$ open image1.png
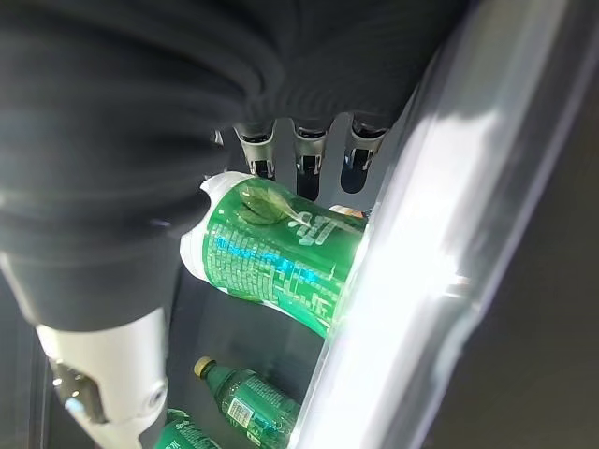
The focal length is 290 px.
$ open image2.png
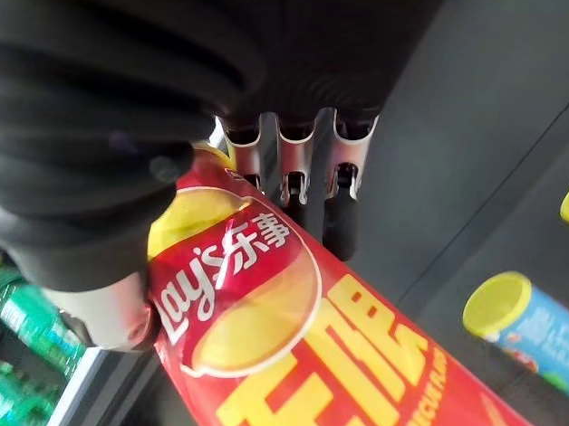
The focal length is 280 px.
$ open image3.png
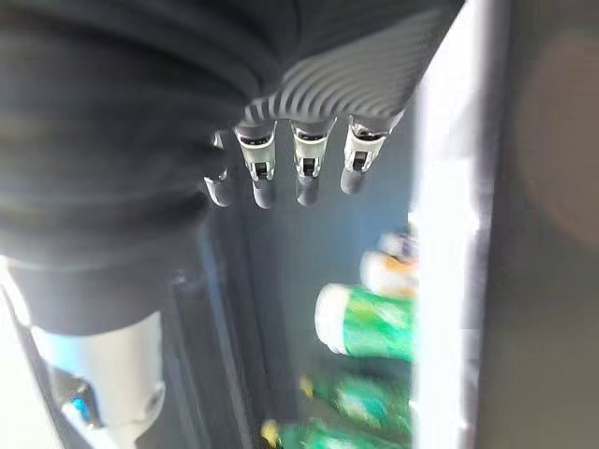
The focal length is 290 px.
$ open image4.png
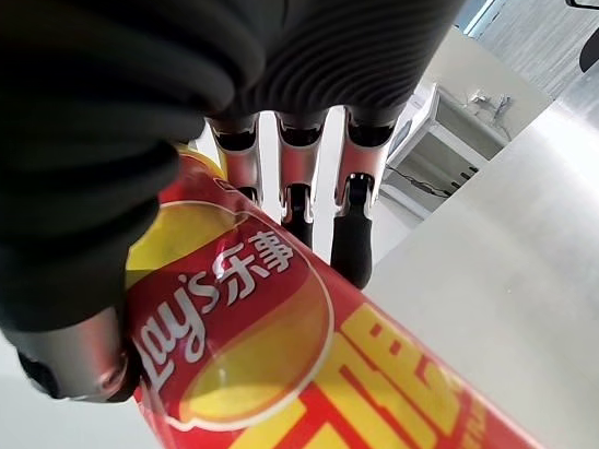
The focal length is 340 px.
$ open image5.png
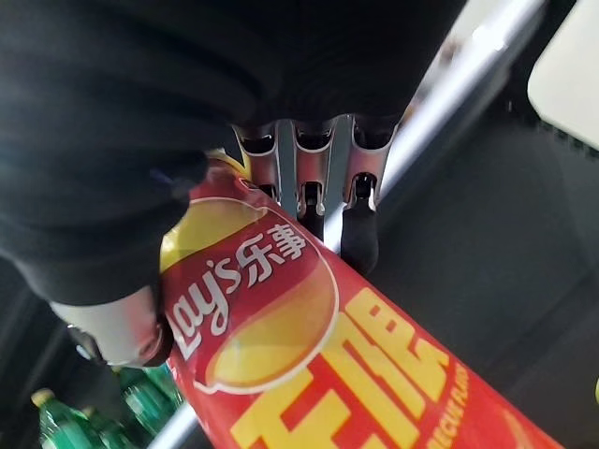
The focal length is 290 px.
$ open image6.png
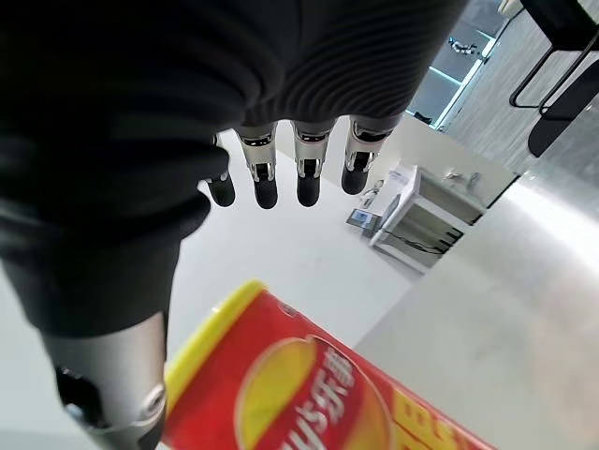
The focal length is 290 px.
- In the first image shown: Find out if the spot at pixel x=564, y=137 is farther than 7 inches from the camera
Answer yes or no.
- No.
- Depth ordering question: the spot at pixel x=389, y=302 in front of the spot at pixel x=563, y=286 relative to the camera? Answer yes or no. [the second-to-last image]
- Yes.
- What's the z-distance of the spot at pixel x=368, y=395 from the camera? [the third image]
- 18.1 inches.
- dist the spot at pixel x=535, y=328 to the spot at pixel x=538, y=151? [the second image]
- 10.6 inches.
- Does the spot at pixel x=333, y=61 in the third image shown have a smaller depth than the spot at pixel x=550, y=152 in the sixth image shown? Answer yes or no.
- Yes.
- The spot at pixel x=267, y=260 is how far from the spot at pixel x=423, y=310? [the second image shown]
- 18.2 inches.
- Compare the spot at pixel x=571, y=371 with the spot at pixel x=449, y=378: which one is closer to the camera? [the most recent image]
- The spot at pixel x=571, y=371.
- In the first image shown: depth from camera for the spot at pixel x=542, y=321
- 3.6 inches.
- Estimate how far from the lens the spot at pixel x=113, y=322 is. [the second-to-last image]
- 2.9 inches.
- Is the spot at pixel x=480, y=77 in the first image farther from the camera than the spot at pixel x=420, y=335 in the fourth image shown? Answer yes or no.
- No.
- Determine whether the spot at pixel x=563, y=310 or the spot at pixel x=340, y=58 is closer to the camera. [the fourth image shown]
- The spot at pixel x=340, y=58.
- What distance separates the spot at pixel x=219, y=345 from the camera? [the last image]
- 4.1 inches.
